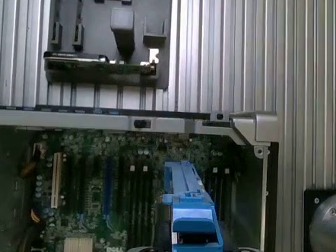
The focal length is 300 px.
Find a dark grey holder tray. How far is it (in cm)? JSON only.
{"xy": [111, 19], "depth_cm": 37.9}
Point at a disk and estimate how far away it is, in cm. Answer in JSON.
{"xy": [191, 221], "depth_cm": 11.0}
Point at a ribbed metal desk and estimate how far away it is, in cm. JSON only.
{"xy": [289, 42], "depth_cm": 55.1}
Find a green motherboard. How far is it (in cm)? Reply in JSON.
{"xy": [115, 186], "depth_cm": 49.2}
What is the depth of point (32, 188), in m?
0.474
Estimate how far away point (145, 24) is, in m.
0.493
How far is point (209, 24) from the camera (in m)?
0.536
